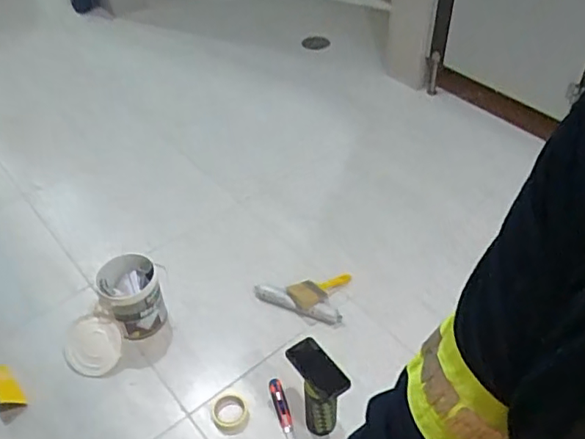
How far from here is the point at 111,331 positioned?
1.714 metres

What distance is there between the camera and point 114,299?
168.2 cm

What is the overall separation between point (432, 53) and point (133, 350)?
1853mm

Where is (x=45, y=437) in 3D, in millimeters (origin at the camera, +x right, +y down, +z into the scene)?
(-655, 578, 1514)

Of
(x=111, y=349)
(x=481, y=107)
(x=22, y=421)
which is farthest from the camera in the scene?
(x=481, y=107)

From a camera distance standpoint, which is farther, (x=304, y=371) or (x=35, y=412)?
(x=35, y=412)

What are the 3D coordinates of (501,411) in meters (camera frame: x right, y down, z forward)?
(0.106, 0.098, 0.290)

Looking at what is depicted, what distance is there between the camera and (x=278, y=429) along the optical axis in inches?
60.61

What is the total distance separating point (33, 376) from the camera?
161.8 cm

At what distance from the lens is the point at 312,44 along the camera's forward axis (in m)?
2.365

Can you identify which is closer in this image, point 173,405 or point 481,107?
point 173,405

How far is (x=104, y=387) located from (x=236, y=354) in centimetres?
38.7

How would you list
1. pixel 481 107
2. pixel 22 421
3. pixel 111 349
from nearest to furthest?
pixel 22 421
pixel 111 349
pixel 481 107

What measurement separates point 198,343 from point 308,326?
0.343m

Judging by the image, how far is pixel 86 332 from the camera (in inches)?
66.78

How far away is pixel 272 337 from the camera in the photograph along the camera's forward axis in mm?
1745

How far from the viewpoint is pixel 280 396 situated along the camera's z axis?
1600 millimetres

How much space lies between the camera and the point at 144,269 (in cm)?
171.5

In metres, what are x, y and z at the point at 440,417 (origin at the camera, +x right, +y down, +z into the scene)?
(0.081, 0.108, 0.311)

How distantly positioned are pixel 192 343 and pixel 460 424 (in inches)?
60.23

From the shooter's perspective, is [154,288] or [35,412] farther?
[154,288]

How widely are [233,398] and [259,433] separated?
12.3 cm

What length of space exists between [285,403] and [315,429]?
11.9 cm
